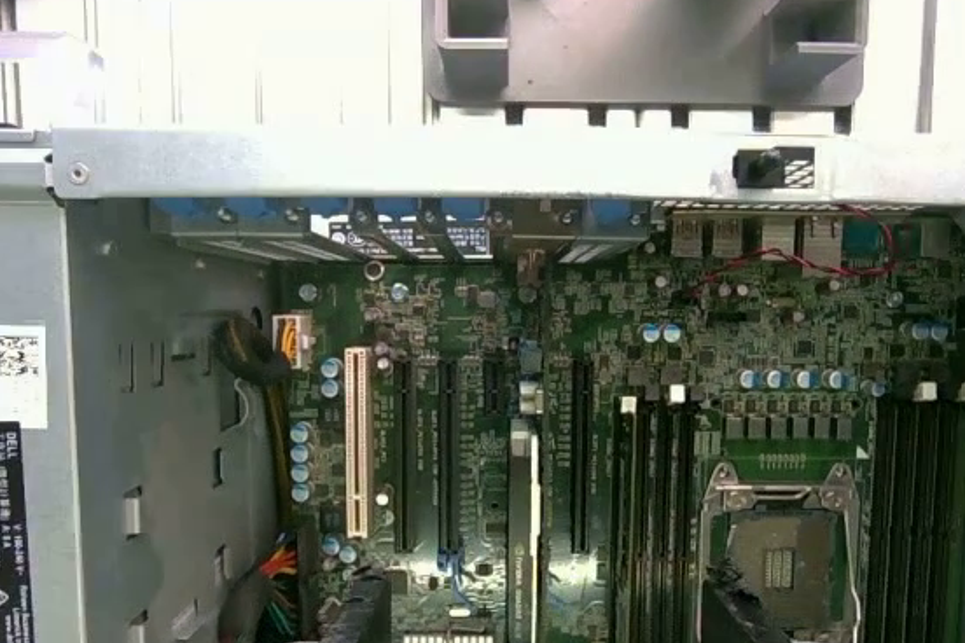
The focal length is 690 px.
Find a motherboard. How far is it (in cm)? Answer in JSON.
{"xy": [539, 439], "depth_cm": 25.5}
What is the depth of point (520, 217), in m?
0.205
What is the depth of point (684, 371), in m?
0.319
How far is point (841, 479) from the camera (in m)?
0.324
